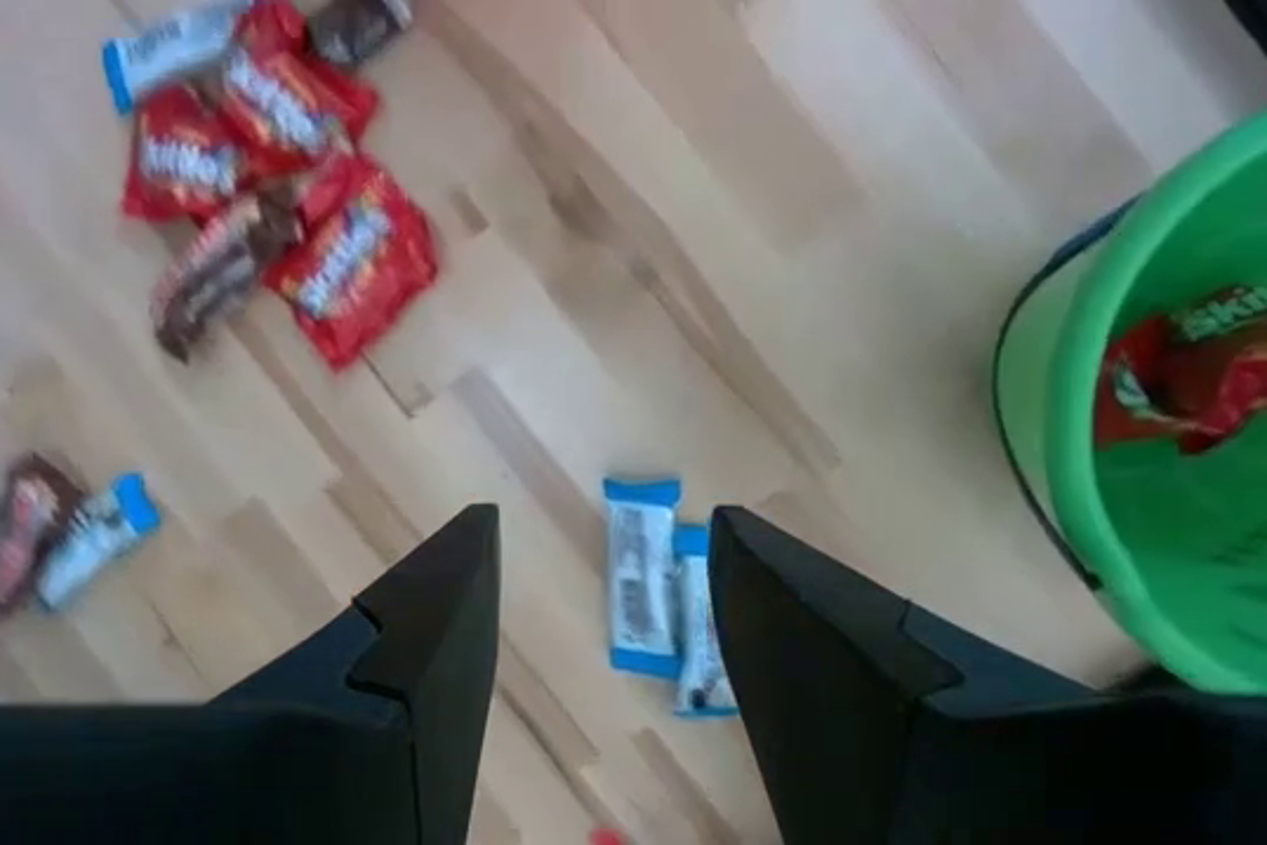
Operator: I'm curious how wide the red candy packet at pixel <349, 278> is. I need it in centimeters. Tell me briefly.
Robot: Around 7.2 cm, I'd say.
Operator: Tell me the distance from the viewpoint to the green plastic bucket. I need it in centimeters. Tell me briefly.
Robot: About 29.0 cm.
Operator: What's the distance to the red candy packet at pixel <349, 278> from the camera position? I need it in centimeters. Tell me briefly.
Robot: 34.9 cm or so.
